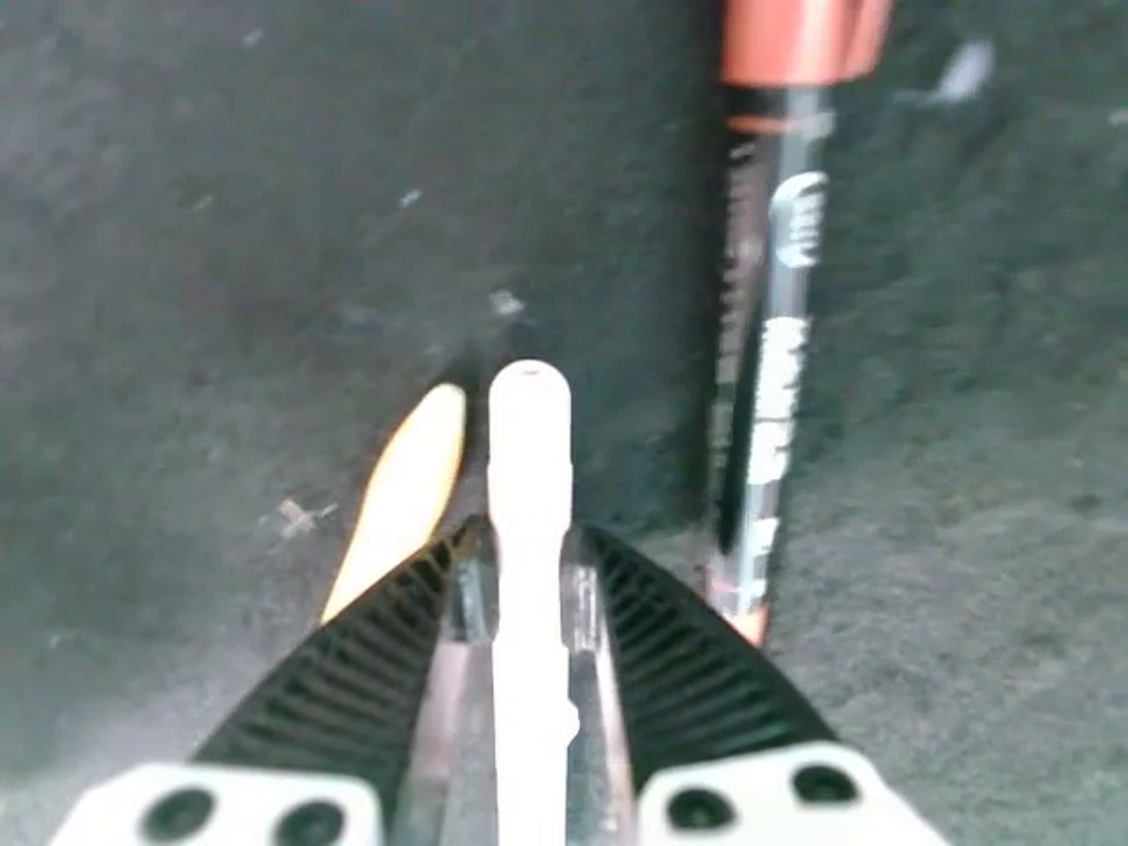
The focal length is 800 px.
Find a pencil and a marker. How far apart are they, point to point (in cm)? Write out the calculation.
Pencil: pixel (402, 497), depth ≈ 13.0 cm
Marker: pixel (772, 351), depth ≈ 11.4 cm
Gap in the image plane ≈ 6.0 cm
Depth gap = 13.0 - 11.4 = 1.6 cm
Distance = sqrt(gap in the image plane^2 + depth gap^2) = sqrt(6.0^2 + 1.6^2) = 6.2 cm
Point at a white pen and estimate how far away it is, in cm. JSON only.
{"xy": [531, 432], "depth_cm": 13.0}
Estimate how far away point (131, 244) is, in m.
0.12
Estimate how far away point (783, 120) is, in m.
0.10
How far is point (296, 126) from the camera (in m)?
0.11
